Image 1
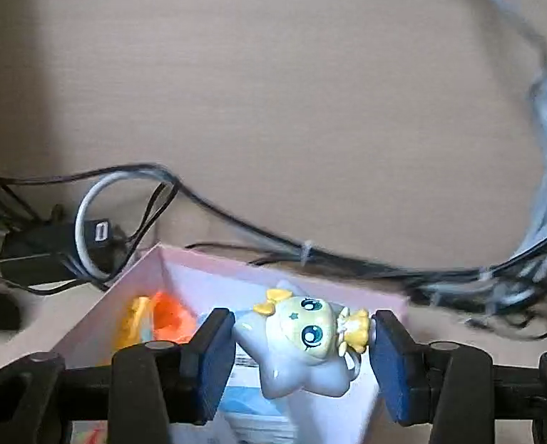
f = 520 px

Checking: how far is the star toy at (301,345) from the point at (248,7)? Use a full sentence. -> The actual distance between the star toy at (301,345) and the point at (248,7) is close to 30.9 cm.
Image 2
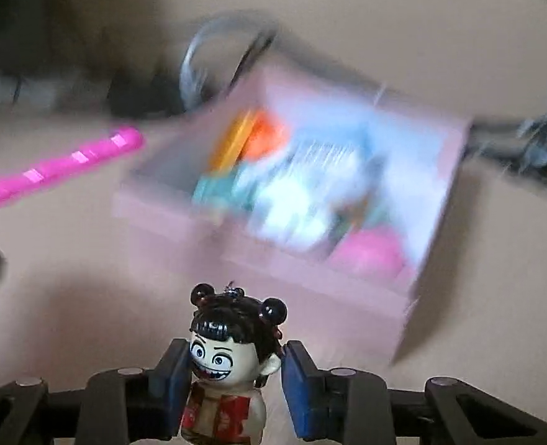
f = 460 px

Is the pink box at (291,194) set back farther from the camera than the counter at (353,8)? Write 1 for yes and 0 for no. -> 0
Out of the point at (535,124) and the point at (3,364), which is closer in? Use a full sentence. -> Of the point at (535,124) and the point at (3,364), the lower depth value goes to the point at (3,364).
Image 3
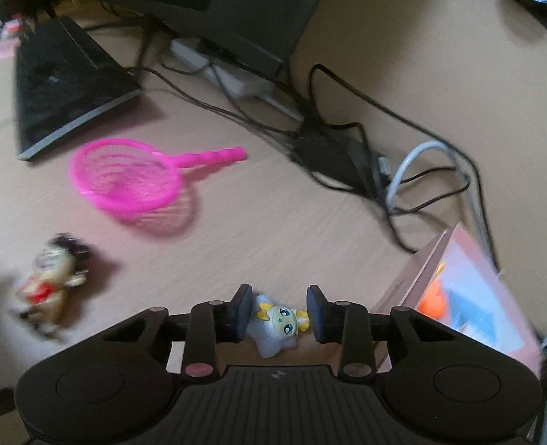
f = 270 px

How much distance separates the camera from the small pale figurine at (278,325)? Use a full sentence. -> Along the camera's viewing axis, the small pale figurine at (278,325) is 14.0 cm out.
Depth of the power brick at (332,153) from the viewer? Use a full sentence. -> The depth of the power brick at (332,153) is 26.0 cm.
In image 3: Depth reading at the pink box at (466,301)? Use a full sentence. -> In camera coordinates, the pink box at (466,301) has a depth of 19.6 cm.
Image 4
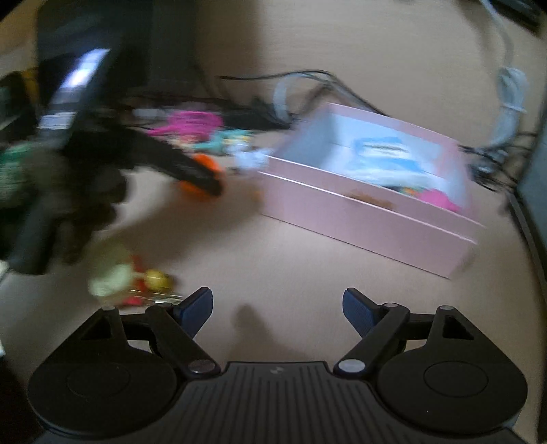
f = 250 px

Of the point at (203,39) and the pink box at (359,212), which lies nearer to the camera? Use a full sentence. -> Between the point at (203,39) and the pink box at (359,212), the lens is nearest to the pink box at (359,212).
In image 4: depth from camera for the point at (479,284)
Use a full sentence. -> The camera depth at the point at (479,284) is 19.3 cm.
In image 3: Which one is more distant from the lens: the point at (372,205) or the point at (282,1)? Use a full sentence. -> Of the two, the point at (372,205) and the point at (282,1), the farther is the point at (372,205).
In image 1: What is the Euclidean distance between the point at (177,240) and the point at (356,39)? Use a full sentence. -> Measured in 3D, the distance from the point at (177,240) to the point at (356,39) is 25.3 cm.
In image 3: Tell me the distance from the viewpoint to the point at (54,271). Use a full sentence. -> From where the picture was taken, the point at (54,271) is about 11.1 cm away.
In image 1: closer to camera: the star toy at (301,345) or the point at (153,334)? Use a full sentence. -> Of the star toy at (301,345) and the point at (153,334), the shallower in depth is the star toy at (301,345).
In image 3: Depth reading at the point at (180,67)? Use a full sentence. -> The point at (180,67) is at a depth of 32.8 cm.
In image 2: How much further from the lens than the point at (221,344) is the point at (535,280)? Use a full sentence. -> Subtracting the depth of the point at (221,344) from that of the point at (535,280) gives 18.4 cm.
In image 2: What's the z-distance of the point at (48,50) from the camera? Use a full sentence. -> The point at (48,50) appears at a camera distance of 39.8 cm.
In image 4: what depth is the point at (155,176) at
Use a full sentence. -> The camera is separated from the point at (155,176) by 31.9 cm.
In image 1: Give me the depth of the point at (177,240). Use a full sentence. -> The camera depth at the point at (177,240) is 50.3 cm.
